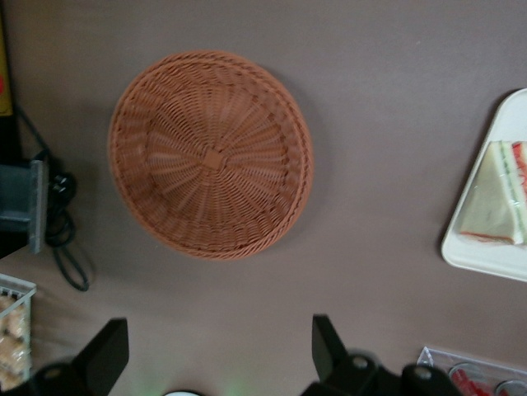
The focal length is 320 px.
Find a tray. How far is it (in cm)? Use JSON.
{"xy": [502, 260], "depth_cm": 49.0}
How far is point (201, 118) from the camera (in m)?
0.47
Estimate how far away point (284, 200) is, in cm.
46.7
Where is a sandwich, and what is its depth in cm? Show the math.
Position in the image: (495, 208)
Endpoints: (492, 142), (492, 241)
Span in the image = 241 - 142 = 99 px
Physical span ≈ 13.6 cm
Distance from the camera = focal length * physical span / span in the image = 320 * 13.6 / 99 = 44.0 cm
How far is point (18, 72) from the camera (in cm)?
49.2
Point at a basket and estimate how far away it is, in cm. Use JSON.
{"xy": [211, 152], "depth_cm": 47.9}
